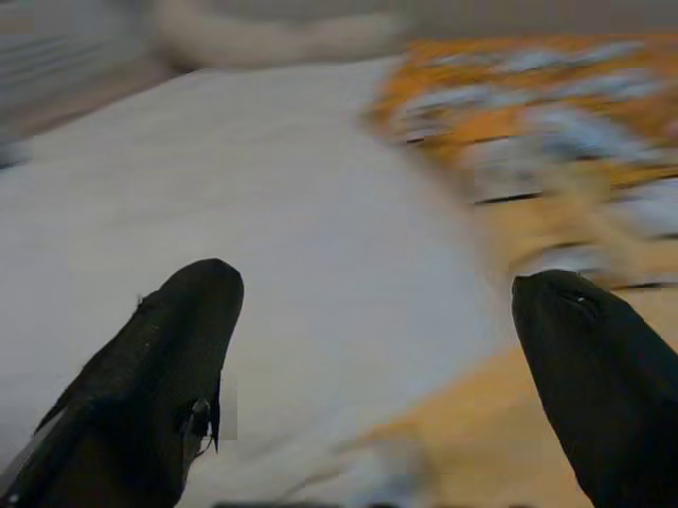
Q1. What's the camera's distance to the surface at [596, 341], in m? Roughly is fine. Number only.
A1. 0.07

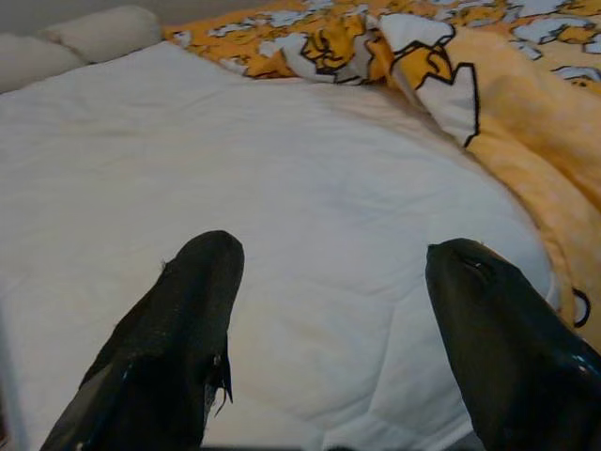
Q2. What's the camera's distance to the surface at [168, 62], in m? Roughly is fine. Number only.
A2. 0.96

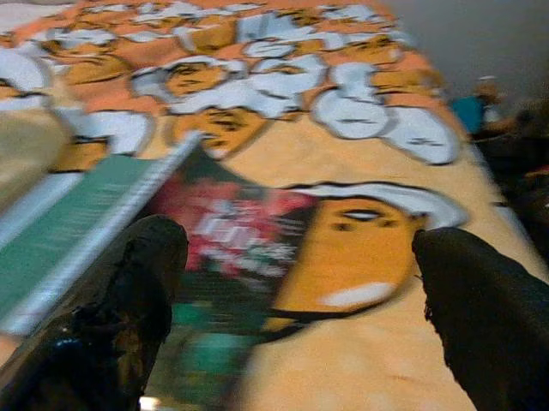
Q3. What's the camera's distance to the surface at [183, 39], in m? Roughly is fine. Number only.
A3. 0.68

